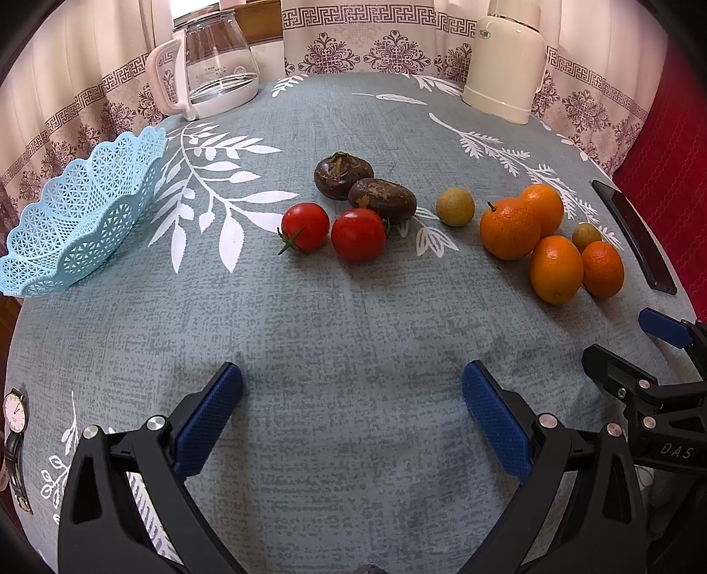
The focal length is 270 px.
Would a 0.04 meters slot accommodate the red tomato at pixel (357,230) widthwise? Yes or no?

Yes

